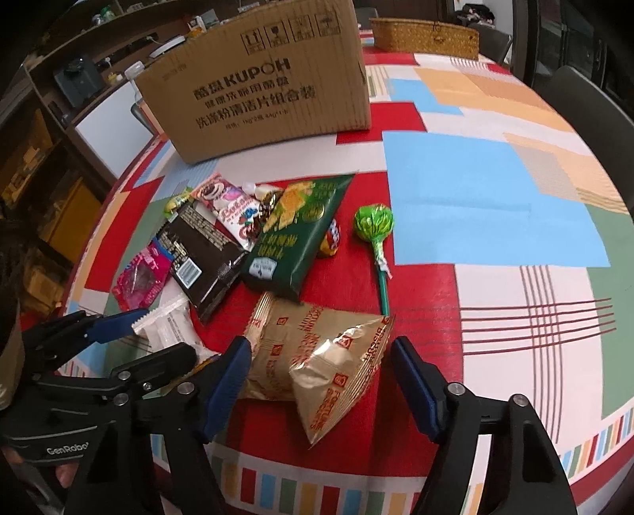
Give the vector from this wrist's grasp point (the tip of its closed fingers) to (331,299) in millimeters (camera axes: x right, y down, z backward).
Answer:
(6, -20, -18)

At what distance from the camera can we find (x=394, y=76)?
296 mm

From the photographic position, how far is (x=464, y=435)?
4.9cm

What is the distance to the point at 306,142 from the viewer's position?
0.232m

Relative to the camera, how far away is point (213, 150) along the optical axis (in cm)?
24.5

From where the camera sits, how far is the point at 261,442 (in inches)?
4.49

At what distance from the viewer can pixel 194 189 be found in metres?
0.229

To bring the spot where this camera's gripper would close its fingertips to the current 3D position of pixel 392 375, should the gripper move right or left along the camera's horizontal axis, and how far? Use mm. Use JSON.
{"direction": "right", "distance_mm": 38}

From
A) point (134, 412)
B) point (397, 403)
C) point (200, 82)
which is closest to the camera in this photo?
point (134, 412)

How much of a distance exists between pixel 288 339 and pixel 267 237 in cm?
6.8

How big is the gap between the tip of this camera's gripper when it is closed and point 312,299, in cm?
2.9

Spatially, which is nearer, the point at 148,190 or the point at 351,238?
the point at 351,238

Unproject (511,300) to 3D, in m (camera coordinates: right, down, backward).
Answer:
(0.121, 0.017, -0.119)

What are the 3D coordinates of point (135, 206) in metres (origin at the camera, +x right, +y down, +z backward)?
(-0.274, -0.099, -0.275)

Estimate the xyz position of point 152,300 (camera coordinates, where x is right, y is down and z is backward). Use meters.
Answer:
(-0.149, 0.025, -0.180)

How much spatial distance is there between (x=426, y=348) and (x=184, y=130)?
1.022 ft

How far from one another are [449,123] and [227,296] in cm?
28.4

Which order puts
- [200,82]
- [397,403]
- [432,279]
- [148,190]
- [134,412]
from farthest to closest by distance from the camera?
[148,190], [200,82], [432,279], [397,403], [134,412]

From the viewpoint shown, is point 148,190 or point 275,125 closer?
point 275,125

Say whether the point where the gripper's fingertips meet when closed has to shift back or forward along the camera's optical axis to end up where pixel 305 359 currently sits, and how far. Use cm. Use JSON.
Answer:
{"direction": "back", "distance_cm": 3.3}

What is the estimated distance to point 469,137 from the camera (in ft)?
0.633

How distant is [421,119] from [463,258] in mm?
184

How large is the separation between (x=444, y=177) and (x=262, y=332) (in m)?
0.180

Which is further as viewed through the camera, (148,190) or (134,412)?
(148,190)

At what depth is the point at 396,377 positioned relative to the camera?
0.107 m

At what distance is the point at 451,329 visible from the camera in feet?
0.401

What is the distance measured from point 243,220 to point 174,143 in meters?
0.170
